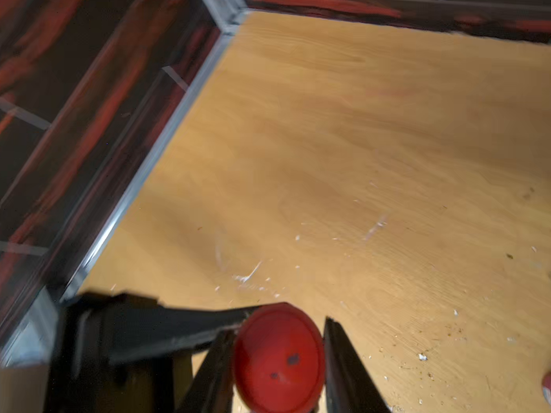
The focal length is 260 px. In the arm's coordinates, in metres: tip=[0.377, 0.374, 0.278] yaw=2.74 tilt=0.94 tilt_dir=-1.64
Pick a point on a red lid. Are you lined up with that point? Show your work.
Red lid: at (276, 368)
Spot straight below the gripper: (271, 340)
Gap right in the image ~ 0.006 m
Gap up in the image ~ -0.006 m
Image right, in the arm's axes = (cos(yaw), sin(yaw)) = (cos(2.74), sin(2.74)) = (-0.920, 0.391)
Image up, in the arm's axes = (-sin(yaw), cos(yaw)) = (-0.391, -0.920)
Move = gap right * image right + gap up * image up = 0.006 * (-0.920, 0.391) + (-0.006) * (-0.391, -0.920) = (-0.003, 0.008) m
Target = tip + move = (0.377, 0.374) + (-0.003, 0.008) = (0.374, 0.382) m
Length of the move = sqrt((-0.003)**2 + 0.008**2) = 0.009 m
Lined up (within 0.02 m)? 0.009 < 0.02, so yes
